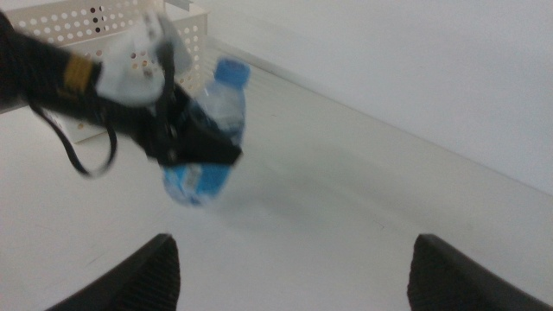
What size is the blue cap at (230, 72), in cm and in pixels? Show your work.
True span: about 3.0 cm
Edges: (216, 67), (248, 78)
Span in pixels = sqrt((248 - 216)^2 + (78 - 67)^2) = 34 px
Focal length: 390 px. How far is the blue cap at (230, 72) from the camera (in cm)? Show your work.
Depth = focal length * true span / span in pixels = 390 * 3.0 / 34 = 34.4 cm
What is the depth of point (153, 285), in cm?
9.8
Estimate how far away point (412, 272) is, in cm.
11.7
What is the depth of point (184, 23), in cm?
58.1
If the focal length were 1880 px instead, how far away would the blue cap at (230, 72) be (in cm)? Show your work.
Depth = focal length * true span / span in pixels = 1880 * 3.0 / 34 = 165.9 cm
